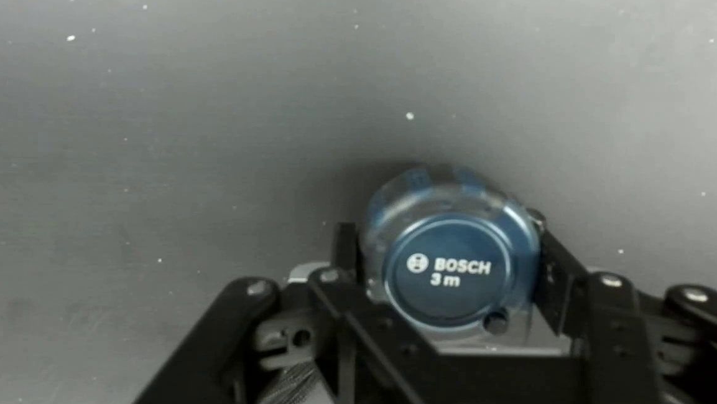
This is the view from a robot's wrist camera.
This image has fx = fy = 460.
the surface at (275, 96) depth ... 16 cm
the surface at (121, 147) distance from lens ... 17 cm
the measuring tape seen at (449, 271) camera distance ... 14 cm
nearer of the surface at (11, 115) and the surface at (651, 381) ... The surface at (651, 381)
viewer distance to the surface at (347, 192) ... 17 cm
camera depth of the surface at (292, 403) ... 20 cm
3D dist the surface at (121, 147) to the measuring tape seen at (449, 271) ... 13 cm
